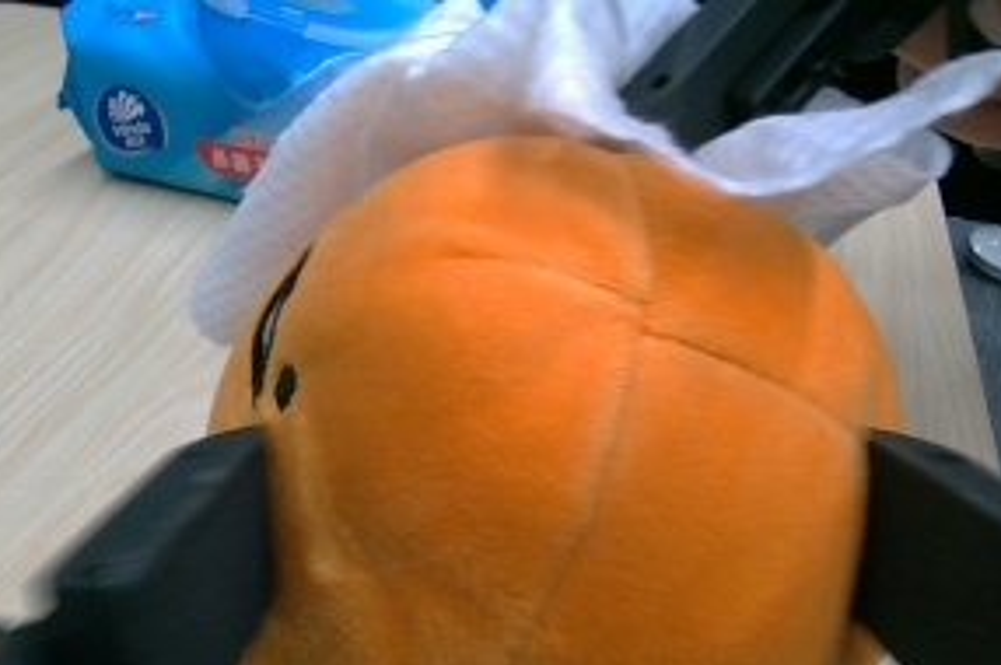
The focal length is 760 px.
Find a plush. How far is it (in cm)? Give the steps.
Pixel: (558, 376)
Endpoints: (271, 488), (862, 488)
Apparent size = 862 - 271 = 591 px
Physical size ≈ 6.5 cm
Distance = focal length × physical size / apparent size = 760 × 6.5 / 591 = 8.4 cm
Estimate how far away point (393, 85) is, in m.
0.107
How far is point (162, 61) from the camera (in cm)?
29.3
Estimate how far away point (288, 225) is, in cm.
12.2
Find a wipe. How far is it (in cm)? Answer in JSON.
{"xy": [519, 68], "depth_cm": 10.0}
